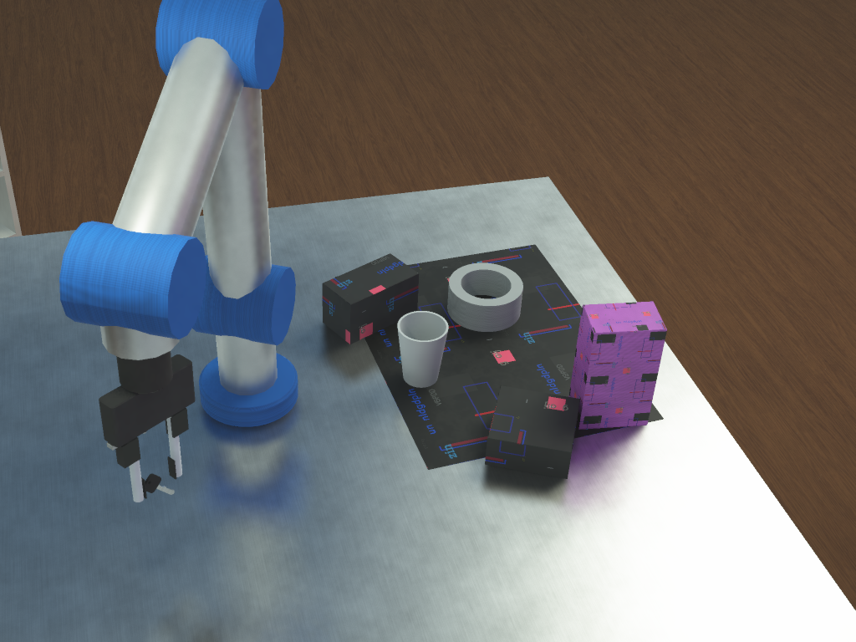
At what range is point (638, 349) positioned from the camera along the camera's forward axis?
4.962 ft

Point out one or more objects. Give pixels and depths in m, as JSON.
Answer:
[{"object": "box", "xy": [617, 364], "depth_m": 1.523}, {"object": "key", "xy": [154, 484], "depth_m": 1.306}]

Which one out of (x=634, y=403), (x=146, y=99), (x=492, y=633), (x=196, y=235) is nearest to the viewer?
(x=492, y=633)

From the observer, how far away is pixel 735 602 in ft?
4.469

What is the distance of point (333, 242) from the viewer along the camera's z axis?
1.923 meters

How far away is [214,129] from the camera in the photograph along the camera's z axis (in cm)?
121.1

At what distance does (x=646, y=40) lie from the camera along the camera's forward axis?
4355 millimetres

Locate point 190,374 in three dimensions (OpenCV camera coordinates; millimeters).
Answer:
(-256, 57, 1264)

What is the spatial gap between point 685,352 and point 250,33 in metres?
1.879

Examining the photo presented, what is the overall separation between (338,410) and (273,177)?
1967 millimetres

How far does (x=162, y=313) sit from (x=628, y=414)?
28.05 inches

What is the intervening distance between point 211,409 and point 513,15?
10.686ft

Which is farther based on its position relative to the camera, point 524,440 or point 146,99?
point 146,99

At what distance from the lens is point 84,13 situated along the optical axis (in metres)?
4.337

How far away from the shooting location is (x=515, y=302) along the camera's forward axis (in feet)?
5.709

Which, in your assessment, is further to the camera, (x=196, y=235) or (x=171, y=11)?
(x=196, y=235)

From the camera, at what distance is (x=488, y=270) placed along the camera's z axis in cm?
179.5

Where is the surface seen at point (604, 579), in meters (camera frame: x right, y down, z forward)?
(0.208, 0.304, 1.381)
